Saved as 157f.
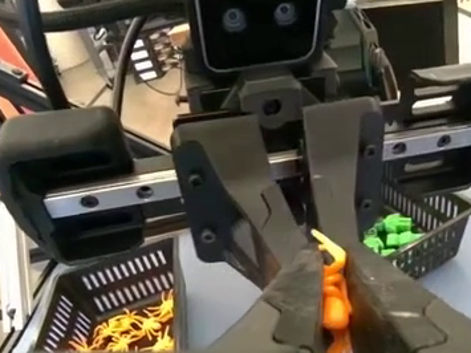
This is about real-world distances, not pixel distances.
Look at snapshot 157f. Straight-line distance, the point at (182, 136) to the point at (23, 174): 5.4 cm.
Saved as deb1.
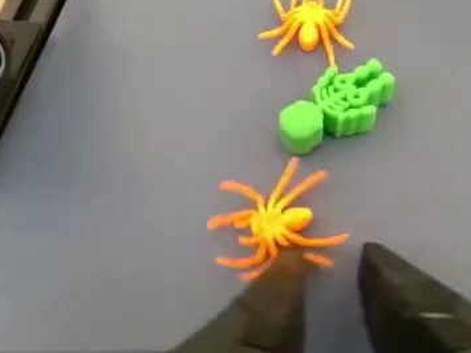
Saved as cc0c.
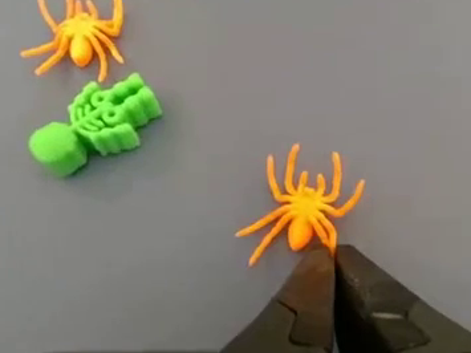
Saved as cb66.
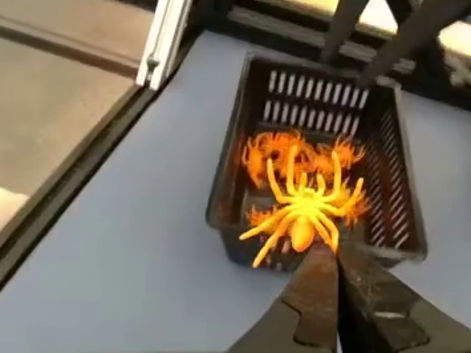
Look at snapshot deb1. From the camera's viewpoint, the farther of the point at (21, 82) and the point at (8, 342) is the point at (21, 82).
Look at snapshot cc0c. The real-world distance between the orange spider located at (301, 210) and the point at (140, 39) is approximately 7.6 cm.
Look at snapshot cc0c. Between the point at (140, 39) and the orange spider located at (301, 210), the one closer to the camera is the orange spider located at (301, 210).
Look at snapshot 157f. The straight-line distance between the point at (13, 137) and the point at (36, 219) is 3.0 cm.
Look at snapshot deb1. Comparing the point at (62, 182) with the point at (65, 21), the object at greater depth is the point at (65, 21).
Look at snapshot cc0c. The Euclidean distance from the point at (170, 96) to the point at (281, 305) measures 8.3 cm.
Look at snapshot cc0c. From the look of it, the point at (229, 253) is 11.5 cm from the camera.
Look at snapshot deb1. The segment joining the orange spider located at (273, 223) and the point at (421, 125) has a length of 5.2 cm.
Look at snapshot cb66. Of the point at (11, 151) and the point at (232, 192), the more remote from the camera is the point at (11, 151).
